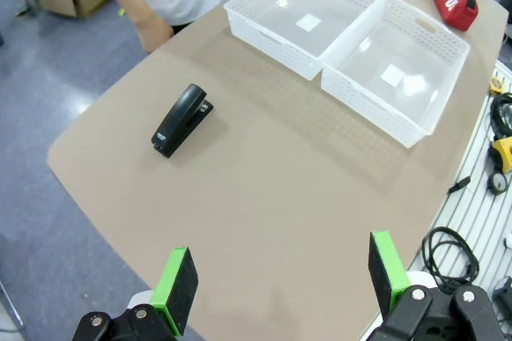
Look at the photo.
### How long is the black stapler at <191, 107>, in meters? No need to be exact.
I'd guess 0.12 meters.

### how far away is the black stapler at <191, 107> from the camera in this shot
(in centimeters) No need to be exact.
Close to 49 centimeters.

